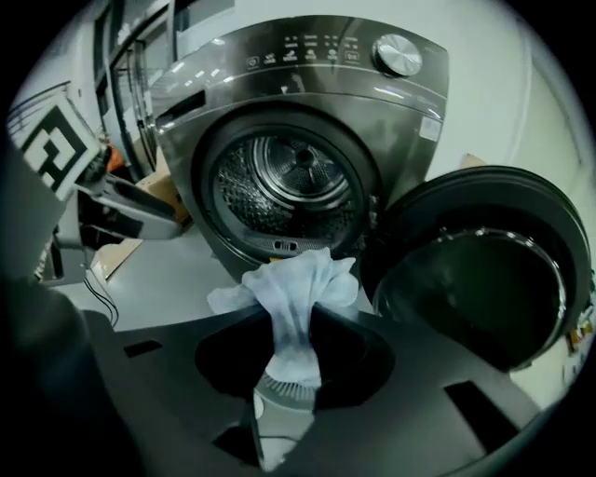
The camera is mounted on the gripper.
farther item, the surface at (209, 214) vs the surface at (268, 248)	The surface at (268, 248).
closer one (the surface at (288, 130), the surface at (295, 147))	The surface at (288, 130).
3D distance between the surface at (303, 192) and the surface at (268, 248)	452 mm.
